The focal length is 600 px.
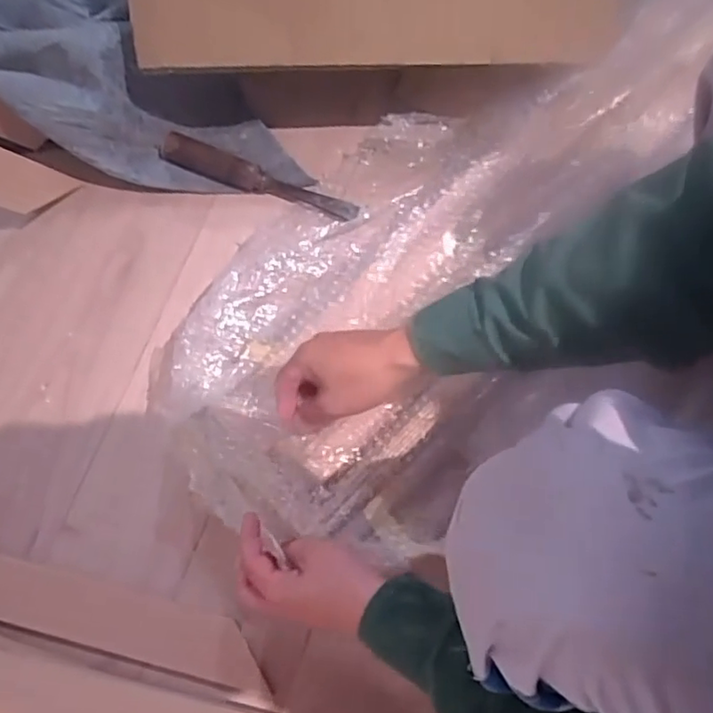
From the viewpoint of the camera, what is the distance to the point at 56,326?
2.239 feet

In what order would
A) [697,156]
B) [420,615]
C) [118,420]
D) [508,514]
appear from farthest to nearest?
[118,420] > [420,615] > [697,156] > [508,514]

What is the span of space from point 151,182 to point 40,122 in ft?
0.401

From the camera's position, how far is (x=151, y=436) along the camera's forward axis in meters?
0.671

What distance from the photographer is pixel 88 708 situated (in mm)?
491

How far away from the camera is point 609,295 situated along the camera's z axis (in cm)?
36.9

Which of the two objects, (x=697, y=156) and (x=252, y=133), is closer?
(x=697, y=156)

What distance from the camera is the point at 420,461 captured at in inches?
21.32

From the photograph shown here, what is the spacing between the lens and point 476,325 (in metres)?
0.421

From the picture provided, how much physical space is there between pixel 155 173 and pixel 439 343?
44.2cm

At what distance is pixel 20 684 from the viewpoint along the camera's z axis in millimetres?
485

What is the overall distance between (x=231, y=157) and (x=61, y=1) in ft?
0.966

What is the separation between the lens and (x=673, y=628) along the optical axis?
244 mm

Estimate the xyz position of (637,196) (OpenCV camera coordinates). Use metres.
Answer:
(0.175, -0.100, 0.368)

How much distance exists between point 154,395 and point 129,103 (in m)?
0.322

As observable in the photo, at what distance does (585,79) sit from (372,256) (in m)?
0.285

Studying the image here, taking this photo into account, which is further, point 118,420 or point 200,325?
point 118,420

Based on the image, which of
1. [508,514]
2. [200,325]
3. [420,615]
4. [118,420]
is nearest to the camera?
[508,514]

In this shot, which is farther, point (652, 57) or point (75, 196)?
point (75, 196)

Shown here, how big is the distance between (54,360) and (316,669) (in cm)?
43.3

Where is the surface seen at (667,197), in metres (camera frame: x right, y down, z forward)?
(0.180, -0.092, 0.344)

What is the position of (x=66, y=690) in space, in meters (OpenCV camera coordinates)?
(-0.231, 0.266, 0.491)

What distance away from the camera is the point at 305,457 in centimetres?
56.4
